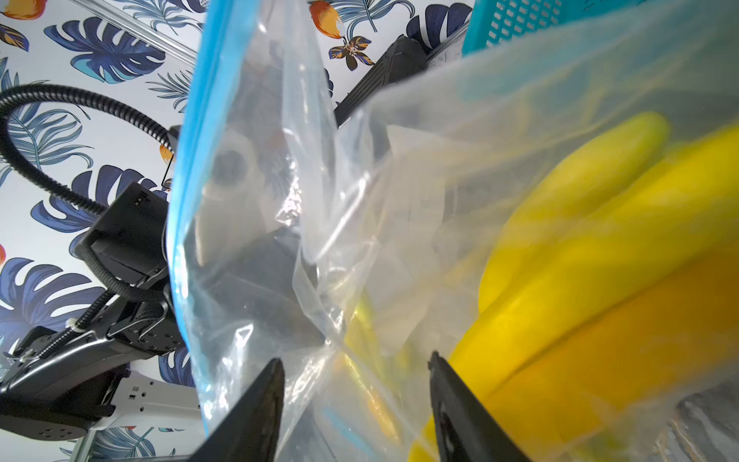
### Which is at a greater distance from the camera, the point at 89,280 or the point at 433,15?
point at 89,280

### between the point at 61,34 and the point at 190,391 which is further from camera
point at 61,34

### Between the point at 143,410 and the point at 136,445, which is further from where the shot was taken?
point at 136,445

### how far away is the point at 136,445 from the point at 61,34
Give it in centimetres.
97.5

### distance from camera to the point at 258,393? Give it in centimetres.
7.5

